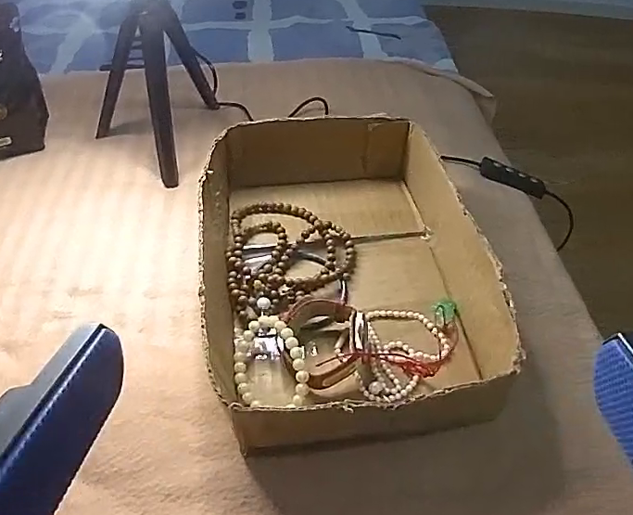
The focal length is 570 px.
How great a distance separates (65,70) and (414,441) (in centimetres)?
63.9

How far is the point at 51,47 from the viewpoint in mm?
734

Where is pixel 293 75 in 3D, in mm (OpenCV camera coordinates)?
(-29, -214, 653)

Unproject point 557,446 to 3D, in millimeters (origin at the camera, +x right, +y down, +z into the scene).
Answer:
(148, 125, 326)

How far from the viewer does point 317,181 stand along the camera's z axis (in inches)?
19.61

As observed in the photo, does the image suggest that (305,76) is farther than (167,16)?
Yes

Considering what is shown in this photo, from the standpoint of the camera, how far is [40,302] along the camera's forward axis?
1.312ft

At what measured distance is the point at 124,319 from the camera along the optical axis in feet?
1.292

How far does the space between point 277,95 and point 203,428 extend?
0.403 metres

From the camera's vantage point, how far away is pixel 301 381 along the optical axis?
333 mm

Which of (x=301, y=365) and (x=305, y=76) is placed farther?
(x=305, y=76)

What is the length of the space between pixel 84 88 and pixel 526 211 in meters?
0.515

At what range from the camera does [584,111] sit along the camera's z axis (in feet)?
4.176

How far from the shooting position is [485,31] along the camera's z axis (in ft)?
5.266

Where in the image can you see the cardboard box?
(499, 260)

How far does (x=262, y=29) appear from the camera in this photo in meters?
0.779

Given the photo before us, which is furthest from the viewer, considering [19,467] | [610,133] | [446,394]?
[610,133]

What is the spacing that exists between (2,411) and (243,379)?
271 mm
